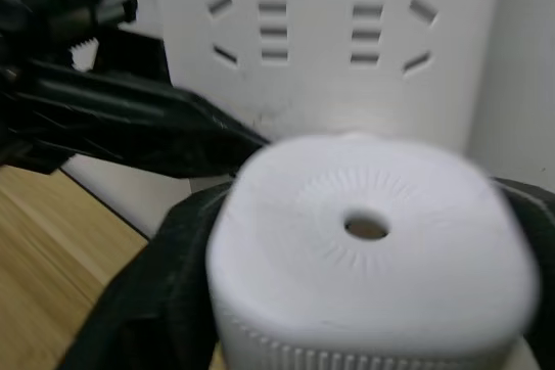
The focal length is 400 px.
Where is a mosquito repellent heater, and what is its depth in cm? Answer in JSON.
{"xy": [367, 265], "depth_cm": 6.6}
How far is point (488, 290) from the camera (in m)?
0.063
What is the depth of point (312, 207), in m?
0.075
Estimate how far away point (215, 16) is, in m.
0.100
